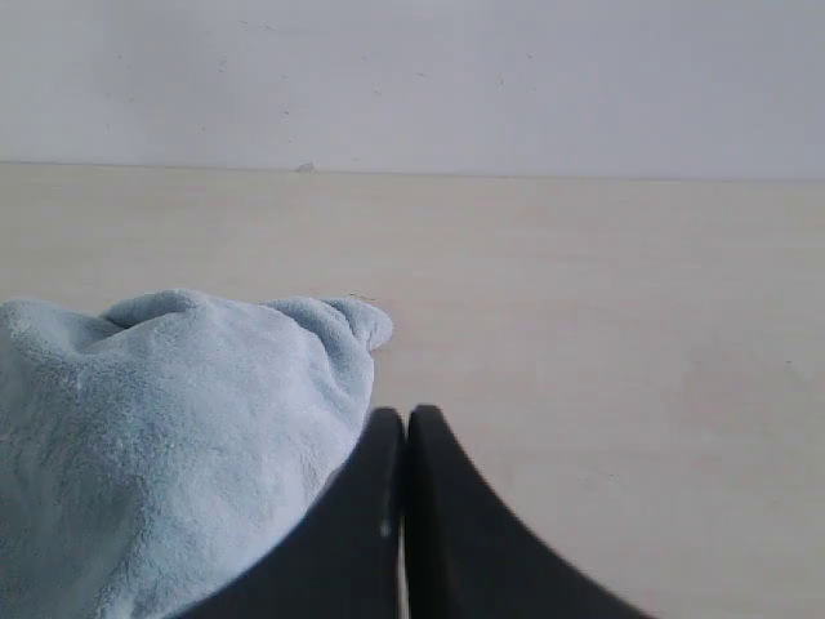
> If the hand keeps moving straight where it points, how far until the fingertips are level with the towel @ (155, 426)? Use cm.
About 12.0 centimetres, forward only.
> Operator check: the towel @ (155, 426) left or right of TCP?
I'd say left.
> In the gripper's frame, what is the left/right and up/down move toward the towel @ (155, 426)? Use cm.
You'd move 10.0 centimetres to the left and 7.1 centimetres down.
